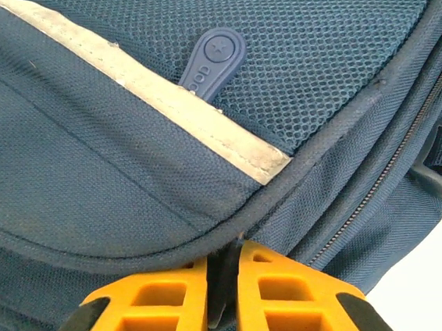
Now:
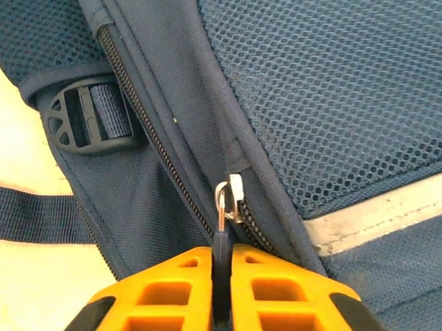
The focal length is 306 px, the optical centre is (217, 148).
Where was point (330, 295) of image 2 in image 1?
on the gripper
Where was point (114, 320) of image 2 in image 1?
on the gripper
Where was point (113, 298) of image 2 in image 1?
on the gripper
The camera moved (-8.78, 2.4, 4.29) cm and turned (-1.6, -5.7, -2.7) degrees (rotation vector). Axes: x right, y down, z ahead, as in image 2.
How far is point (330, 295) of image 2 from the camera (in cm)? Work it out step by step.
Match in image 1: it moves with the camera, so can't triangulate
Estimated depth ~ 6.2 cm
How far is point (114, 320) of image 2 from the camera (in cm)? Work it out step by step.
Match in image 1: it moves with the camera, so can't triangulate
Estimated depth ~ 5.6 cm
